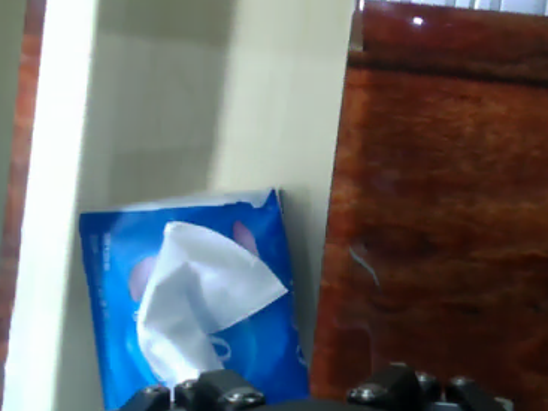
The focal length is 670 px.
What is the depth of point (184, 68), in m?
0.359
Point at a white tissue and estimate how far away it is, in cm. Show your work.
Location: (212, 284)
Opposite edges: (143, 355), (238, 245)
Span in the image = sqrt((238 - 143)**2 + (355 - 245)**2) = 145 px
True span ~ 6.1 cm
Depth = focal length * true span / span in the image = 670 * 6.1 / 145 = 28.2 cm
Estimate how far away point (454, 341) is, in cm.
60.6
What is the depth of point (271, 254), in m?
0.319
